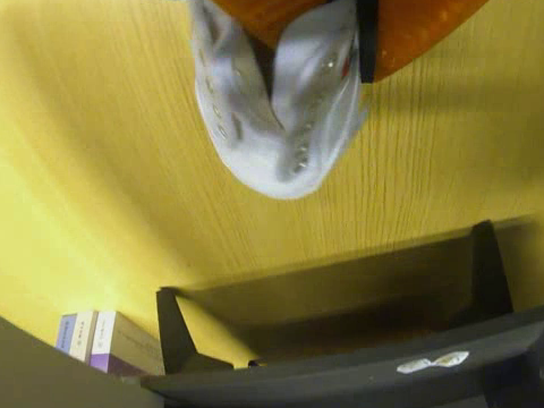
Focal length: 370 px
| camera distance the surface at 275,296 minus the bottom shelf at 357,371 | 148 mm |
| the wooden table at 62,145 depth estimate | 235 mm |
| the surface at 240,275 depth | 356 mm |
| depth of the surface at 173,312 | 346 mm |
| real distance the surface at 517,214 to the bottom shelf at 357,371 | 227 mm |
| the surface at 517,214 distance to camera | 300 mm |
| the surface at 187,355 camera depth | 312 mm |
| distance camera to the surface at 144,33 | 182 mm |
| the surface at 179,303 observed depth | 393 mm |
